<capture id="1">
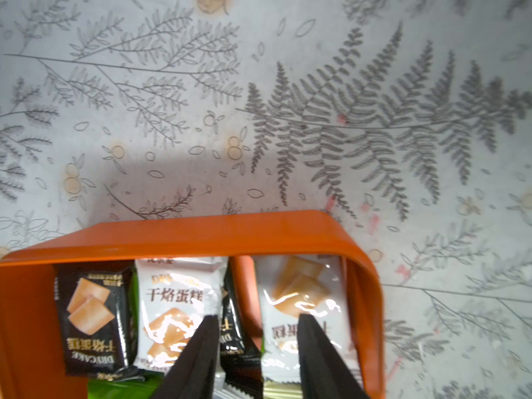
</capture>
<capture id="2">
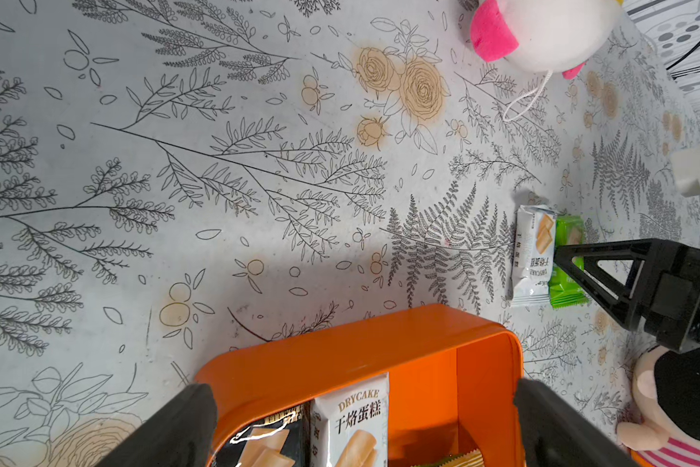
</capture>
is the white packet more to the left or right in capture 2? right
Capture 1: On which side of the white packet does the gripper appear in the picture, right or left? right
